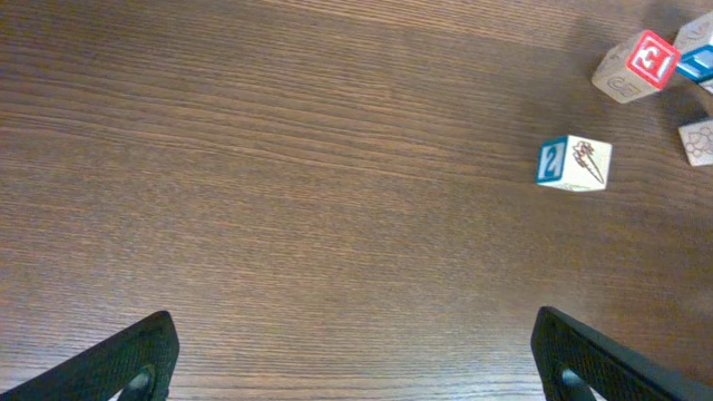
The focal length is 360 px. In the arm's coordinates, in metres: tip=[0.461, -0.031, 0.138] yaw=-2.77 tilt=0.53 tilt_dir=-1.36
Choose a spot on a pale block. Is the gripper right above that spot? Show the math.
Pale block: at (696, 133)
Where the gripper would land: (335, 265)
Offset right in the picture ≈ 0.256 m
Offset up in the picture ≈ 0.096 m
Picture right, in the arm's axes = (cos(yaw), sin(yaw)) = (cos(-2.77), sin(-2.77)) = (-0.932, -0.363)
Picture up, in the arm's axes = (-sin(yaw), cos(yaw)) = (0.363, -0.932)
Move = offset right * picture right + offset up * picture up = 0.256 * (-0.932, -0.363) + 0.096 * (0.363, -0.932) = (-0.204, -0.182) m
Goal = tip + move = (0.461, -0.031) + (-0.204, -0.182) = (0.257, -0.213) m
Length of the move = sqrt((-0.204)^2 + (-0.182)^2) = 0.273 m
Lined up (within 0.02 m)? 0.273 >= 0.02, so no
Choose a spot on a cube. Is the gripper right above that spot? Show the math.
Cube: at (575, 156)
Where the gripper would land: (335, 265)
Offset right in the picture ≈ 0.149 m
Offset up in the picture ≈ 0.072 m
Picture right, in the arm's axes = (cos(yaw), sin(yaw)) = (cos(-2.77), sin(-2.77)) = (-0.932, -0.363)
Picture up, in the arm's axes = (-sin(yaw), cos(yaw)) = (0.363, -0.932)
Move = offset right * picture right + offset up * picture up = 0.149 * (-0.932, -0.363) + 0.072 * (0.363, -0.932) = (-0.113, -0.121) m
Goal = tip + move = (0.461, -0.031) + (-0.113, -0.121) = (0.348, -0.152) m
Length of the move = sqrt((-0.113)^2 + (-0.121)^2) = 0.166 m
Lined up (within 0.02 m)? 0.166 >= 0.02, so no
